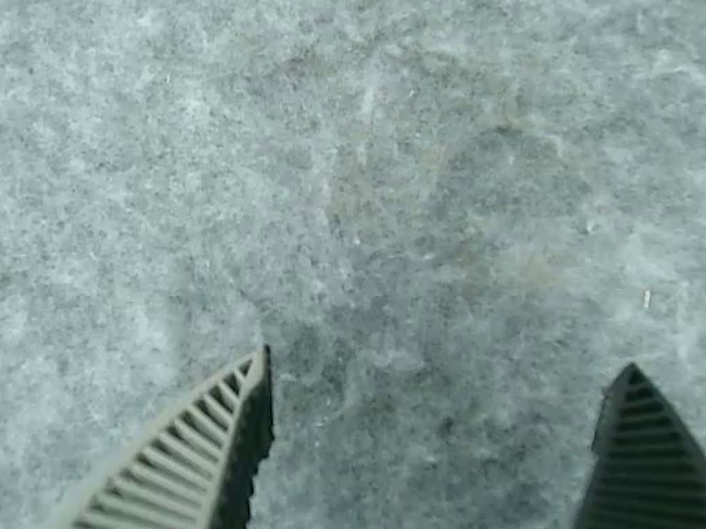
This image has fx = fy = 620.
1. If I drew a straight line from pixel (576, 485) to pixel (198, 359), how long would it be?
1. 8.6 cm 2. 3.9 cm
1
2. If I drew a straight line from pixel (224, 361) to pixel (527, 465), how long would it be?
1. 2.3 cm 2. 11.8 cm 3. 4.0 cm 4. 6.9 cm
4
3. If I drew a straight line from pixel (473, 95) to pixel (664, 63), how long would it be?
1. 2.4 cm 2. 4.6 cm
2
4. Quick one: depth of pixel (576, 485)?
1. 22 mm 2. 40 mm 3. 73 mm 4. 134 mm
4
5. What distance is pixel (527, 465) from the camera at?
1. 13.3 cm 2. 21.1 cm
1
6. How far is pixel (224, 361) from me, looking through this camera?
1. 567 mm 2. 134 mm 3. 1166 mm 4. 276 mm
2
